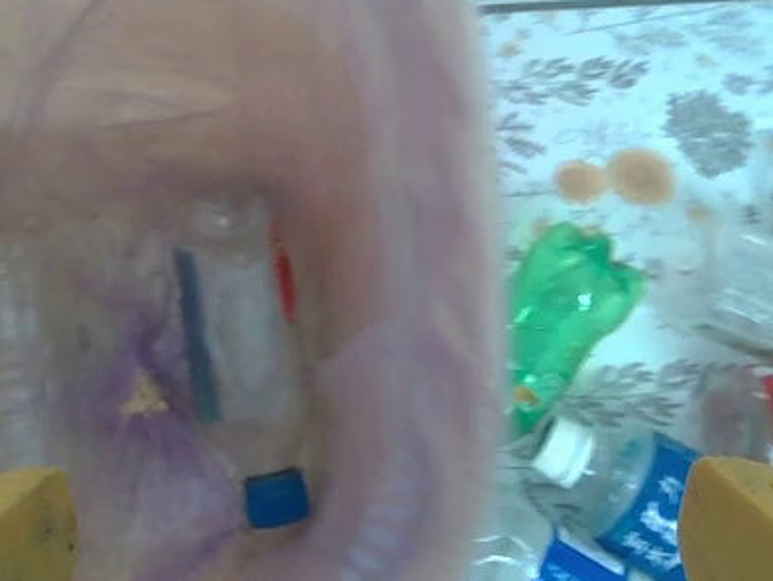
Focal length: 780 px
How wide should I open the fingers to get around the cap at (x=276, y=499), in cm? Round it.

Close to 3 cm.

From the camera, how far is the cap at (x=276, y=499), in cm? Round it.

Approximately 37 cm.

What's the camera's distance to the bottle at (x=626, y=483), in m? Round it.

Roughly 0.36 m from the viewpoint.

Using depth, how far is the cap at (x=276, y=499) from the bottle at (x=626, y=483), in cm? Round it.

roughly 17 cm

